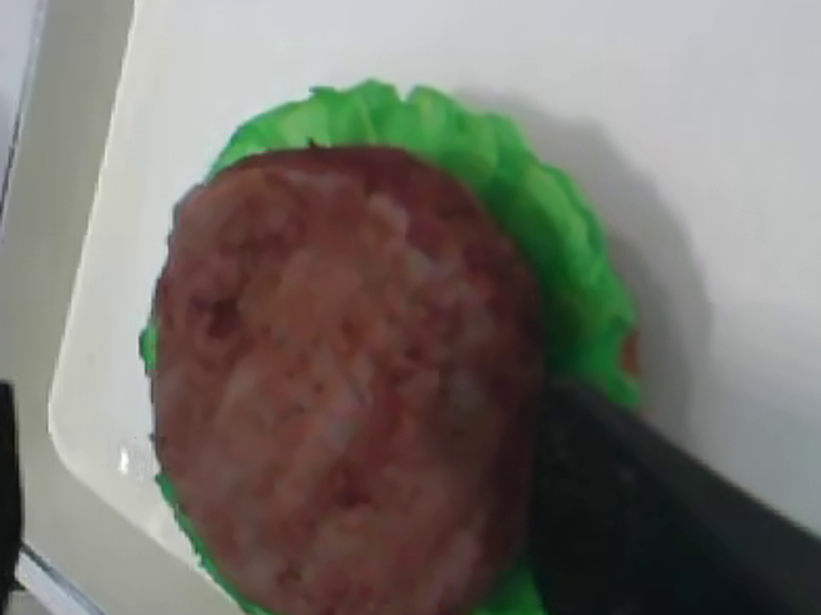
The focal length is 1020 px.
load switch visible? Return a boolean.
false
What's the straight-line gap from fingertip to the patty located at (x=343, y=383) in mm?
44 millimetres
